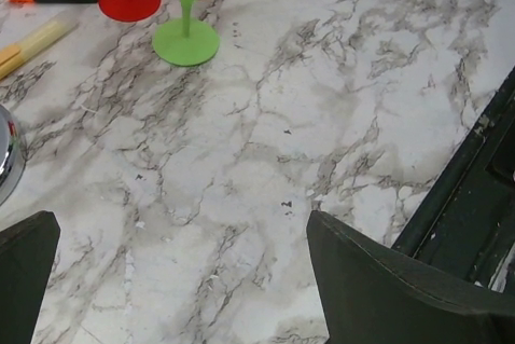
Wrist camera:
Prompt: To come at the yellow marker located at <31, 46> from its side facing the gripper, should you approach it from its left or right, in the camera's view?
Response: Right.

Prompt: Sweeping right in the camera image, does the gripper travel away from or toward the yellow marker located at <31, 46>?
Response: Away from.

